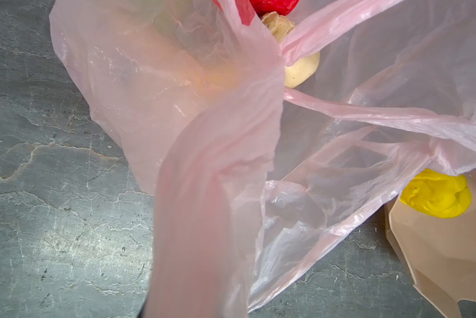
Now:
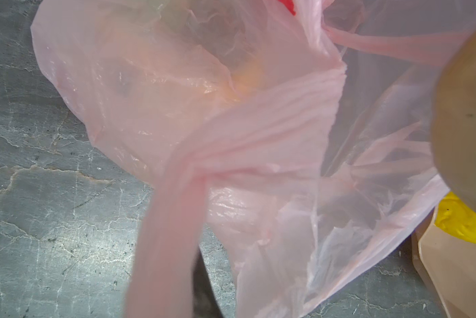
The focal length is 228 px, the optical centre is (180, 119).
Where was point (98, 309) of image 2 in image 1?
[108, 272]
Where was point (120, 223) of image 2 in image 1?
[127, 196]
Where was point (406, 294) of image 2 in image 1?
[381, 266]
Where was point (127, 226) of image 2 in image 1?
[134, 198]
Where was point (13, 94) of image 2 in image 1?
[33, 79]
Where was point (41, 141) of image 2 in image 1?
[58, 121]
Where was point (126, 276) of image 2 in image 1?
[133, 243]
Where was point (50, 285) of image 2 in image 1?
[66, 250]
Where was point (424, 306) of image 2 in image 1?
[397, 277]
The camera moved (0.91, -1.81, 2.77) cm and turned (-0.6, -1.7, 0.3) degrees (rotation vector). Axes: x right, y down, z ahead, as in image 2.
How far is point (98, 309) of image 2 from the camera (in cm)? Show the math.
In image 1: (108, 272)
Lens distortion: small, but non-square pixels can throw off triangulation
Depth by eye ≈ 20.4 cm
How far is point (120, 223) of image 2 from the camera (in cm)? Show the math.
In image 1: (127, 196)
Lens distortion: small, but non-square pixels can throw off triangulation
Depth by eye ≈ 21.4 cm
